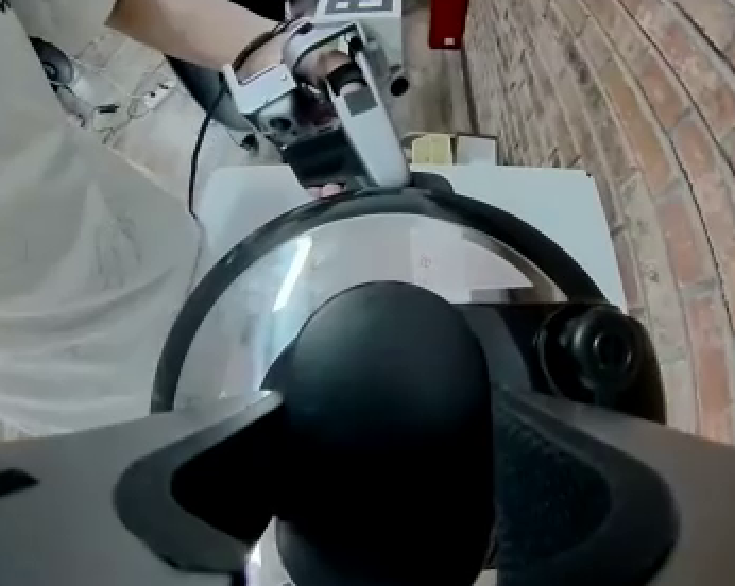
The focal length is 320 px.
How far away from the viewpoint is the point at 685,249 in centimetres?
25.5

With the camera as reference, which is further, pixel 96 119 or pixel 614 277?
pixel 96 119

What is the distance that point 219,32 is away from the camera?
23.3cm

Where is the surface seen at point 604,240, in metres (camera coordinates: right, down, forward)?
(0.321, -0.061, 0.370)

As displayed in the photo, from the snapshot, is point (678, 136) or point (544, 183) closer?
point (678, 136)

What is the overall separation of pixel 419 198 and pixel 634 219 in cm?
36.7

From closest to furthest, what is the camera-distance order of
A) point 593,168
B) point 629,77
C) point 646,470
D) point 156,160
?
point 646,470
point 629,77
point 593,168
point 156,160

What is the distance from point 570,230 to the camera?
1.245 ft

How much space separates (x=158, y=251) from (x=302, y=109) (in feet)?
1.059

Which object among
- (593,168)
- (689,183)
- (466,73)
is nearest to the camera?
(689,183)

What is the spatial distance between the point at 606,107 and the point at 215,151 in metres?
1.638

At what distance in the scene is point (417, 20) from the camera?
1.597 metres

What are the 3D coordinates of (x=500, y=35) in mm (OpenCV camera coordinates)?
(435, -837, 798)

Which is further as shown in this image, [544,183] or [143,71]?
[143,71]

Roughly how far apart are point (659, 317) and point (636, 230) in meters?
0.119

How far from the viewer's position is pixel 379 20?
0.567 ft

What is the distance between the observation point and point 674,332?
10.88 inches

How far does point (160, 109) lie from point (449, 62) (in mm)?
1802

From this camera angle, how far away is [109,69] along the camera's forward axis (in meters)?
1.943

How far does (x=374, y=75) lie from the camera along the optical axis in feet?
0.612

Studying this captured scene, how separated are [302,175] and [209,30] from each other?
7.20 inches

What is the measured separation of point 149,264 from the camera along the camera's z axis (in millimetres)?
398

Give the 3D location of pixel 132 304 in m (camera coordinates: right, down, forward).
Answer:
(-0.301, 0.024, 0.373)
